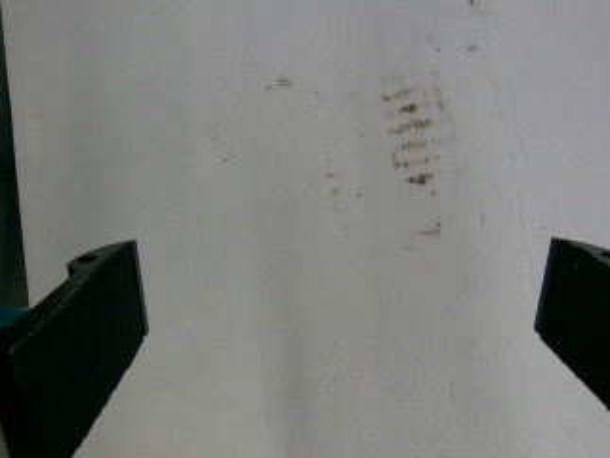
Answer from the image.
Estimate the distance between the camera and the spot at pixel <363, 46>. Answer: 264 mm
How far do you reckon the spot at pixel <302, 350> is from the spot at pixel <466, 249>? Answer: 119 mm
At what distance from the camera does the spot at pixel <466, 249> appear? Answer: 261 mm
400 mm — is the spot at pixel <300, 294> closer than that to the camera? Write 1 for yes and 0 for no. Answer: 1
What distance separates the spot at pixel <519, 353> from the camera? Answer: 259 mm
Quick one: depth of the spot at pixel <142, 128>? Answer: 246 mm
If I drew a straight line from the spot at pixel <519, 353> to the spot at pixel <170, 237>, how long would it be? Answer: 225 mm
